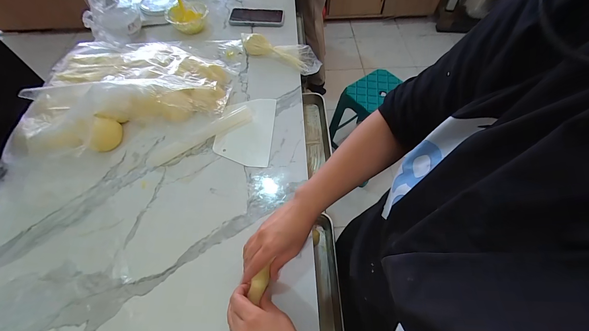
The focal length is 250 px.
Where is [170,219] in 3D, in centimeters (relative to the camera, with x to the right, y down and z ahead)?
(-22.0, 9.7, 44.6)

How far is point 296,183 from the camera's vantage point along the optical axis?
0.48 meters

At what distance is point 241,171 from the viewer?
0.50 metres

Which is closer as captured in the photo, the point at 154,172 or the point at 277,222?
the point at 277,222

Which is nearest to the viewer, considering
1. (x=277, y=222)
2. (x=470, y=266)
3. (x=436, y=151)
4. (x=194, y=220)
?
(x=470, y=266)

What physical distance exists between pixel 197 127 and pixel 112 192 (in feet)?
0.65

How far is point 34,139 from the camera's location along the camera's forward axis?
18.23 inches

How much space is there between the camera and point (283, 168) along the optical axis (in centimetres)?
50.1

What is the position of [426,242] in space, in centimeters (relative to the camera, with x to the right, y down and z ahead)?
(10.3, 6.0, 19.5)

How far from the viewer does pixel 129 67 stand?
57.6 centimetres

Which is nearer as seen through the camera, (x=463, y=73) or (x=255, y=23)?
(x=463, y=73)

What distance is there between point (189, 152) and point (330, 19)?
6.424 feet

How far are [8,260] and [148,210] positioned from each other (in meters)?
0.22

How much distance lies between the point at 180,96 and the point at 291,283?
0.39 meters

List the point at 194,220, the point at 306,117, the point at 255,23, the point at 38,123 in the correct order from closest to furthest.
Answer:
1. the point at 194,220
2. the point at 38,123
3. the point at 255,23
4. the point at 306,117

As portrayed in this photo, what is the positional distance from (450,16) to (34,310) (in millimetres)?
2584

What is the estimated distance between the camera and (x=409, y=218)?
224 mm

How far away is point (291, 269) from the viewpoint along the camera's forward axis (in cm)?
40.1

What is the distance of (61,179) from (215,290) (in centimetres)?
35.4

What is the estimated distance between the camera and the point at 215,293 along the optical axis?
15.55 inches

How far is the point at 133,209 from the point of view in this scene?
0.46 meters

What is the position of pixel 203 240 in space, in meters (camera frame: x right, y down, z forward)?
(-0.156, 0.128, 0.429)

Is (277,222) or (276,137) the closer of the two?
(277,222)
